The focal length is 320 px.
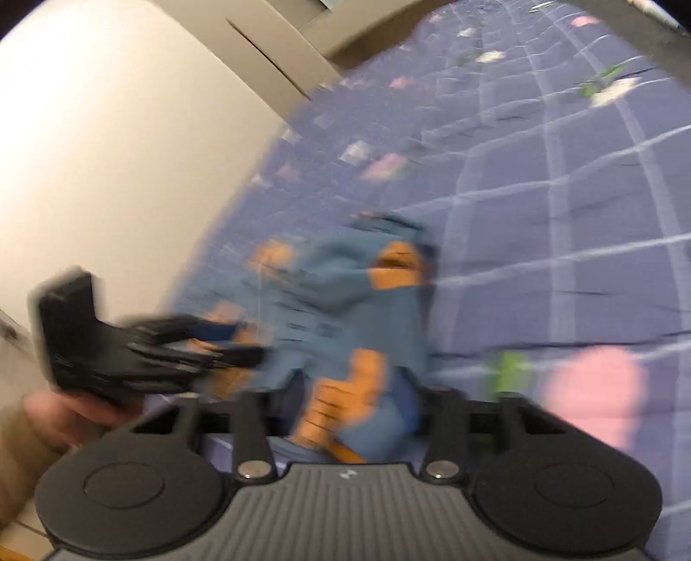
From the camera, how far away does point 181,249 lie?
140.9 cm

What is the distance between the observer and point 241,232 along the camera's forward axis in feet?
1.805

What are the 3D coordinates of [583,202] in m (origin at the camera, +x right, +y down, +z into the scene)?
(0.127, -0.052, 0.134)

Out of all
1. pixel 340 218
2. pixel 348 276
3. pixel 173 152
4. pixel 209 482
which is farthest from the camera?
pixel 173 152

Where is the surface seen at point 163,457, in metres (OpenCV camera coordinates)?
(-0.039, 0.033, 0.052)

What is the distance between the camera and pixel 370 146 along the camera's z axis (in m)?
0.370

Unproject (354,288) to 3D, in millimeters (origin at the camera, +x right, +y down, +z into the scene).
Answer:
(3, -6, 174)

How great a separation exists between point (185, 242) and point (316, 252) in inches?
58.47

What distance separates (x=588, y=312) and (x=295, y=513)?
0.132 meters

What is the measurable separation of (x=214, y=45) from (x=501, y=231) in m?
2.221

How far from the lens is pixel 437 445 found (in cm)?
6.3

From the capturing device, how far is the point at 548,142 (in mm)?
172

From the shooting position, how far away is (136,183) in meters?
1.222

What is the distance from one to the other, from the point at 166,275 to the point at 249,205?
96.4 centimetres

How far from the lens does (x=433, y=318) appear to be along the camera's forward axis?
15.9 cm

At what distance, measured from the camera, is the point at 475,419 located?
7.8 cm

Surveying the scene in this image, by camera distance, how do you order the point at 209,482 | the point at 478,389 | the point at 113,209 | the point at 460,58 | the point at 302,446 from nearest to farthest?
the point at 209,482, the point at 478,389, the point at 302,446, the point at 460,58, the point at 113,209

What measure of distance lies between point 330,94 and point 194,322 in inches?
39.43

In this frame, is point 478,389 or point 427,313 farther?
point 427,313

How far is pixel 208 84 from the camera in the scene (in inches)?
58.12

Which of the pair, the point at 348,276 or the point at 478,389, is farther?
the point at 348,276

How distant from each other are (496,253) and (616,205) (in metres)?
0.076

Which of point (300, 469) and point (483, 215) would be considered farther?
point (483, 215)
